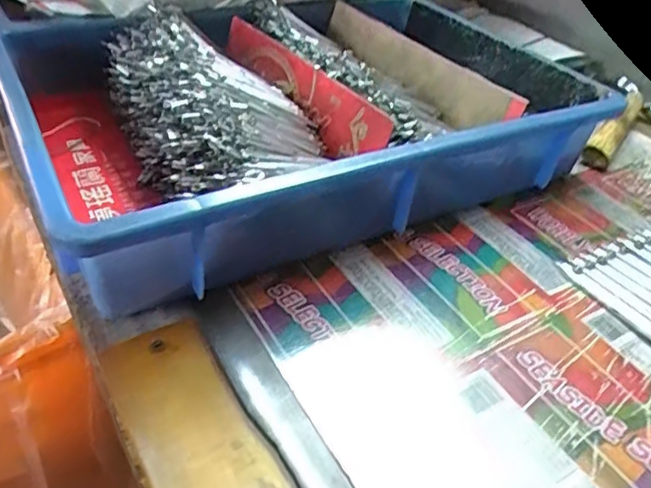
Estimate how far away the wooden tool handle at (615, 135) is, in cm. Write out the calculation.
Opposite edges: (636, 91), (589, 167)
True size ≈ 8.5 cm
Size in pixels = √((636 − 589)² + (167 − 91)²) = 89 px
Focal length ≈ 570 px
Depth = focal length × true size ÷ size in pixels = 570 × 8.5 ÷ 89 = 54.4 cm
